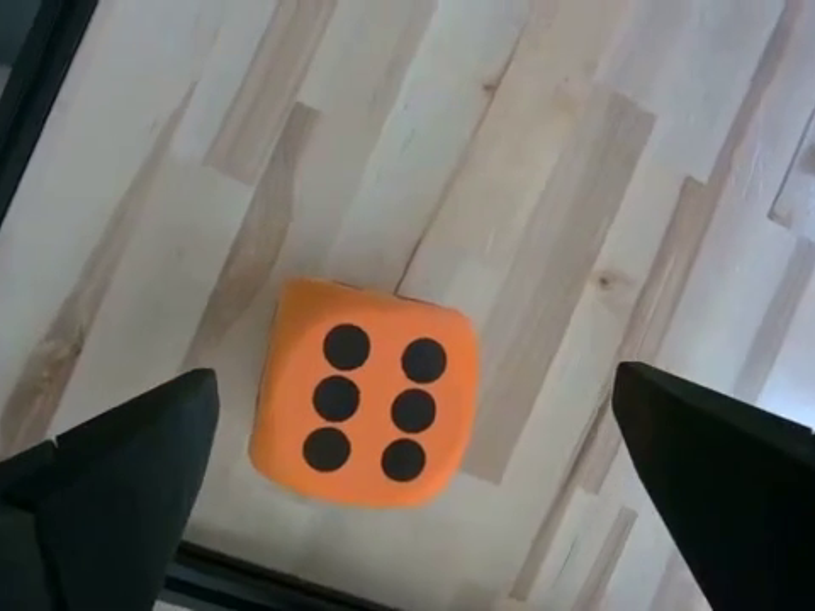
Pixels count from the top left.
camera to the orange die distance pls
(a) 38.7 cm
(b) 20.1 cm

(b) 20.1 cm

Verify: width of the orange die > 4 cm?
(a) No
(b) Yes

(b) Yes

